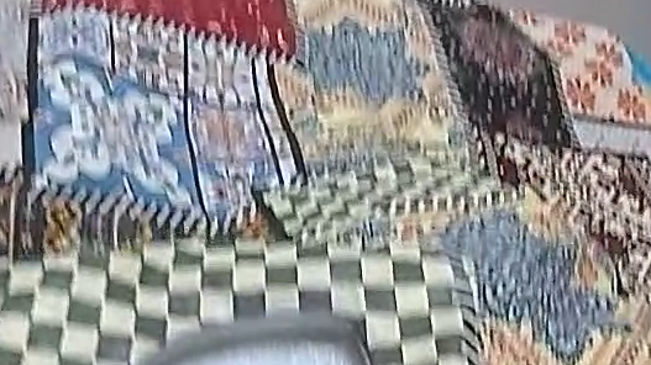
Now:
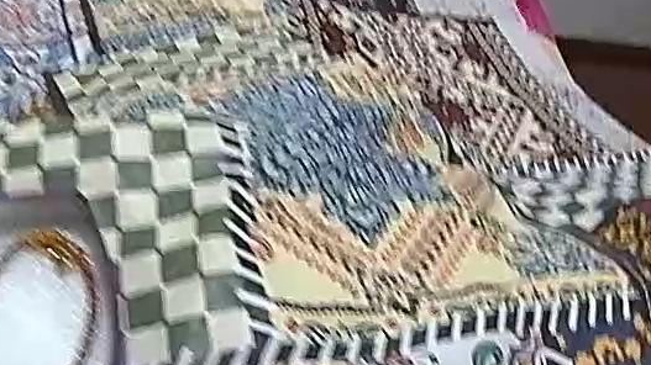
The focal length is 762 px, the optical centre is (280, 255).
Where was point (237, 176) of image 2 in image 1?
[468, 307]
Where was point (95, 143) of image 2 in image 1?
[344, 270]
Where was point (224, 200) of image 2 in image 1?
[458, 327]
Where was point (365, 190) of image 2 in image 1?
[562, 321]
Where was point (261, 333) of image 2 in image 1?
out of view
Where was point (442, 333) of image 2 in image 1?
out of view
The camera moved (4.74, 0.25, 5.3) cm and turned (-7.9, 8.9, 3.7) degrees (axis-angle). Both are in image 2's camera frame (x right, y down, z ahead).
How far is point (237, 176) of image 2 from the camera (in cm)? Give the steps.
In image 1: (468, 307)
Lens distortion: small
Without the rotation = (468, 307) rotated by (7.9, -8.9, -3.7) degrees = (346, 193)
Disparity in x = 346 - 237 = 109 px
Pixels from centre = 346 - 280 = 66 px
Depth = (focal length * move right - pixels from centre * move ahead) / disparity = (762 * 4.74 - 66 * 5.3) / 109 = (3611.88 - 349.8) / 109 = 3262.08 / 109 = 29.9 cm
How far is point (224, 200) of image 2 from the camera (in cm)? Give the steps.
In image 1: (458, 327)
Lens distortion: small
Without the rotation = (458, 327) rotated by (7.9, -8.9, -3.7) degrees = (337, 214)
Disparity in x = 337 - 224 = 113 px
Pixels from centre = 337 - 280 = 57 px
Depth = (focal length * move right - pixels from centre * move ahead) / disparity = (762 * 4.74 - 57 * 5.3) / 113 = (3611.88 - 302.1) / 113 = 3309.78 / 113 = 29.3 cm
